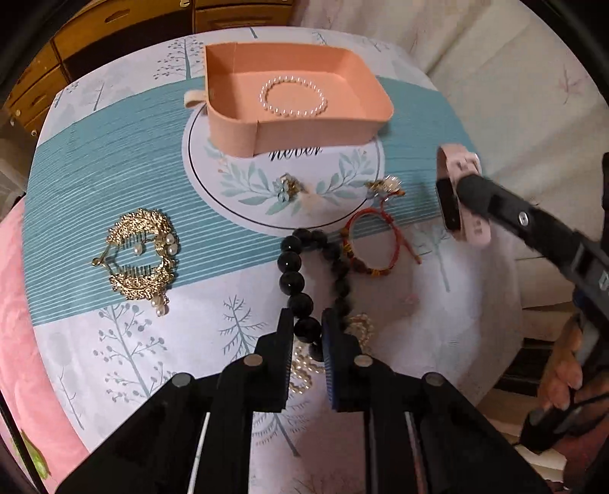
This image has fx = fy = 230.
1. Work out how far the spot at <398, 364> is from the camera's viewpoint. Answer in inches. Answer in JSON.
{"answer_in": 8.5}
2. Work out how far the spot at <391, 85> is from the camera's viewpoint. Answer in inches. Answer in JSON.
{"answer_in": 11.3}
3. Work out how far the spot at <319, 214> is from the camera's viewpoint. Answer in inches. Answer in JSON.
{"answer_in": 8.5}
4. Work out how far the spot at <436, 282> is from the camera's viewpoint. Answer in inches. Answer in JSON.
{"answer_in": 9.6}
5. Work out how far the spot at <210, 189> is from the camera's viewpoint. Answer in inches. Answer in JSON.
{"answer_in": 7.6}
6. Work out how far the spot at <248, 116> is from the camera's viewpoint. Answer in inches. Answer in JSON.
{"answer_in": 8.3}
